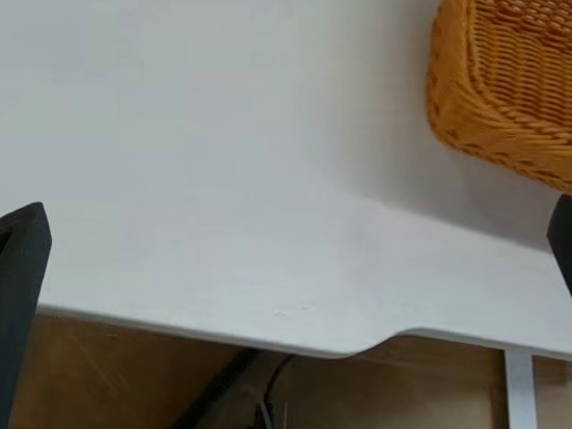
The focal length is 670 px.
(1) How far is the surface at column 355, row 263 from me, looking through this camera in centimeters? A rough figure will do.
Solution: Approximately 43 cm.
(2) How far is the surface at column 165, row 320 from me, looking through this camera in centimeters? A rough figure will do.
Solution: Approximately 37 cm.
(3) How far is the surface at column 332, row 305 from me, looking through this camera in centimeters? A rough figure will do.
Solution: Approximately 42 cm.
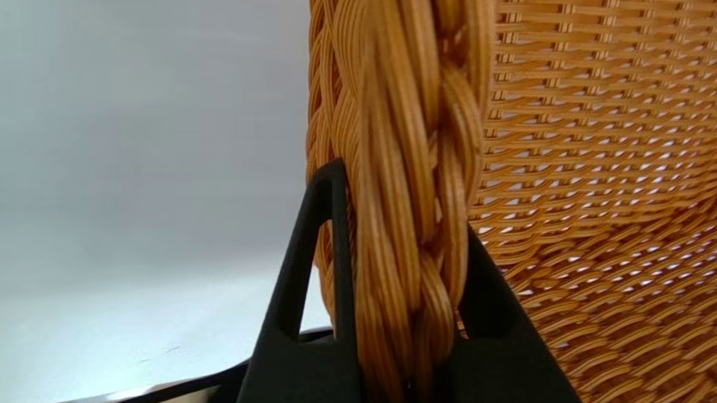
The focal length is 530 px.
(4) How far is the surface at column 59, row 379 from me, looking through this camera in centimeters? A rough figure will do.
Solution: Approximately 26 cm.
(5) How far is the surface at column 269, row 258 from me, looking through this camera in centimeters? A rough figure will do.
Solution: Approximately 29 cm.
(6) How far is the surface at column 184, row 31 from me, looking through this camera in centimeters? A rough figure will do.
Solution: Approximately 21 cm.
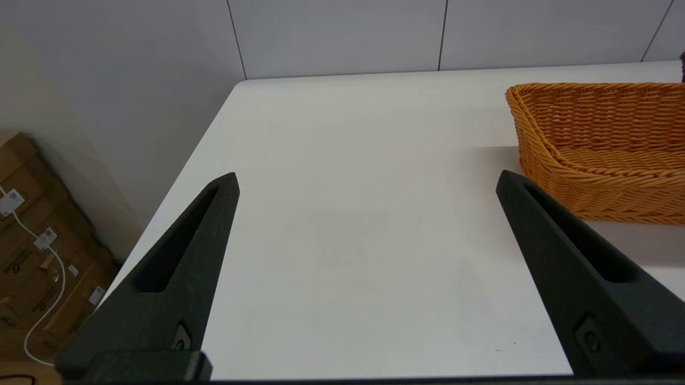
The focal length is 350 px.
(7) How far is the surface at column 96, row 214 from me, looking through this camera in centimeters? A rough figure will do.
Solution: Approximately 93 cm.
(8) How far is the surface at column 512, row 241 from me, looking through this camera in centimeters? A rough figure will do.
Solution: Approximately 36 cm.
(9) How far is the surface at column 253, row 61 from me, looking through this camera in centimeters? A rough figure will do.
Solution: Approximately 67 cm.
